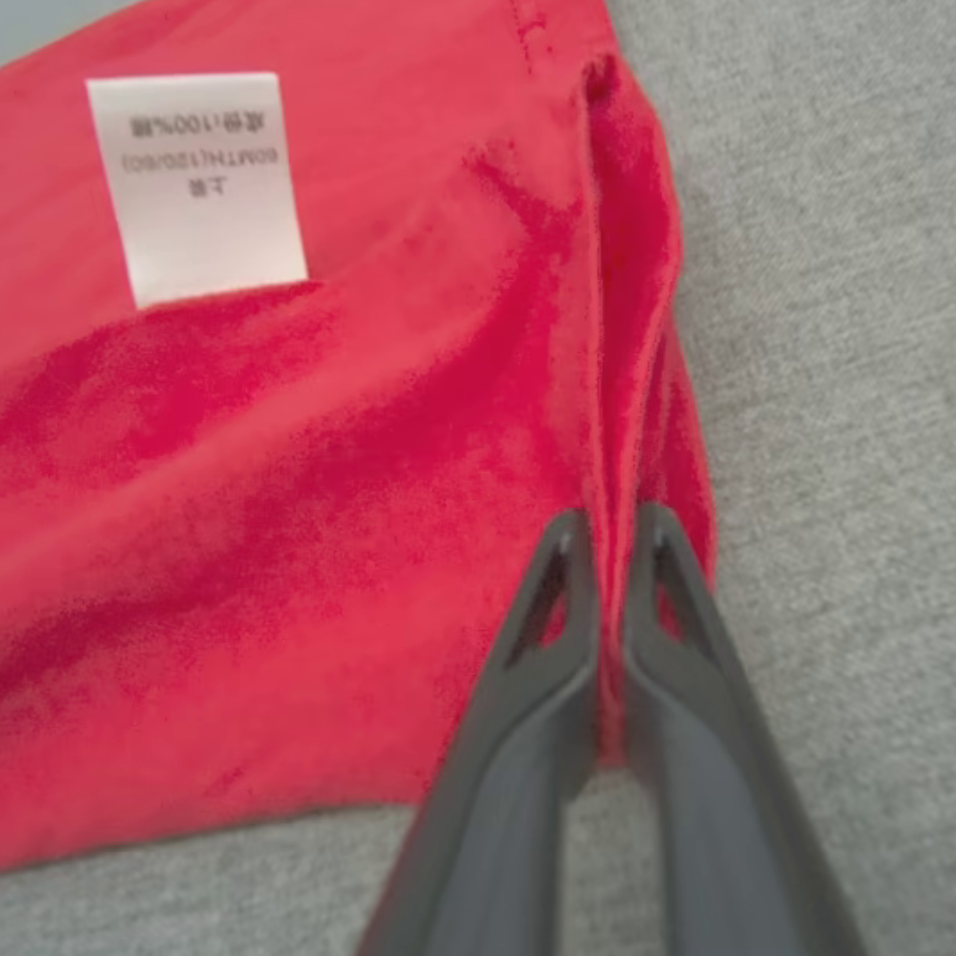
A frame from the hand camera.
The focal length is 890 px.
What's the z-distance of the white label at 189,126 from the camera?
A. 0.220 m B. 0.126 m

B.

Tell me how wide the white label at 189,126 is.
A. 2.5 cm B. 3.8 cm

A.

